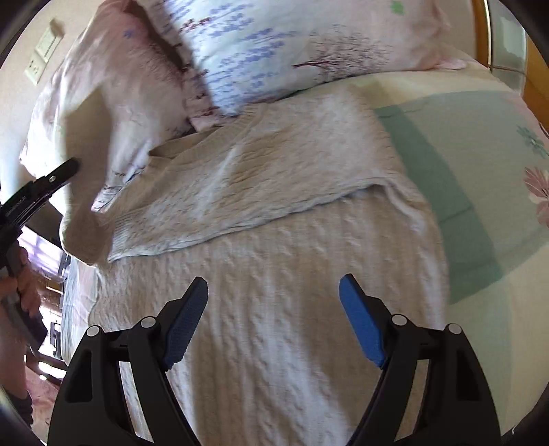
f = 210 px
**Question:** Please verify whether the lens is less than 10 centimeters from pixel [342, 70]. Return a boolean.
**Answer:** false

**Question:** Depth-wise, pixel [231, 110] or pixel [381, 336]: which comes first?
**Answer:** pixel [381, 336]

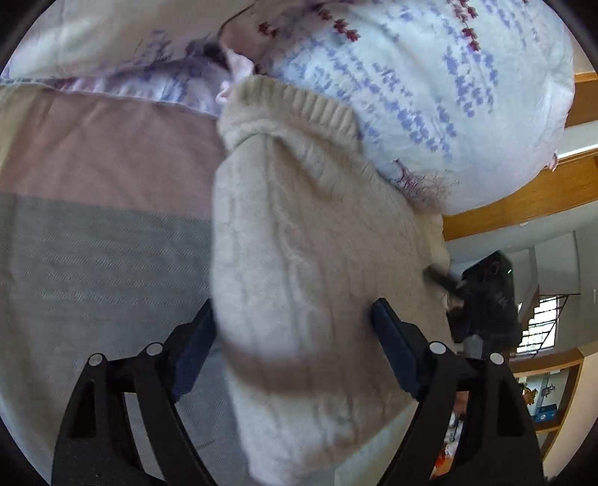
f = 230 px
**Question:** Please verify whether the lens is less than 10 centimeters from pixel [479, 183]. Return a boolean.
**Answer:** false

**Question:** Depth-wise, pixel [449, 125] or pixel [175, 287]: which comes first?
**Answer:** pixel [175, 287]

